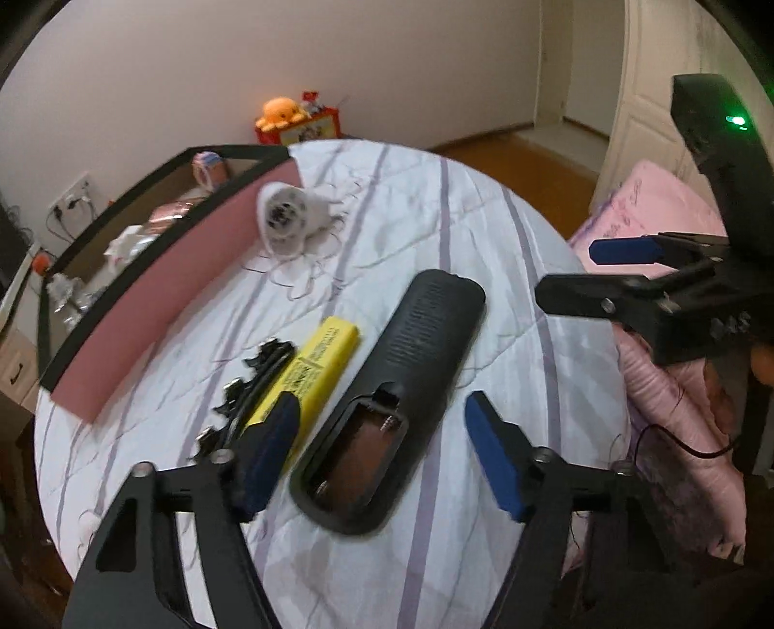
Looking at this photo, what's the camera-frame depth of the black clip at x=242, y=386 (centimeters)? 14.0 cm
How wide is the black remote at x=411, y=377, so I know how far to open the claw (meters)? 0.043 m
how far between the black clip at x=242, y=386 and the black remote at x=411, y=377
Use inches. 3.4 in
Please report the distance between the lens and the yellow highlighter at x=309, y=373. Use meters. 0.139 m
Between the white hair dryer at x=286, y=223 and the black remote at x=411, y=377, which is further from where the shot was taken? the white hair dryer
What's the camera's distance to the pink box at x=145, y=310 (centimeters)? 16.1 cm
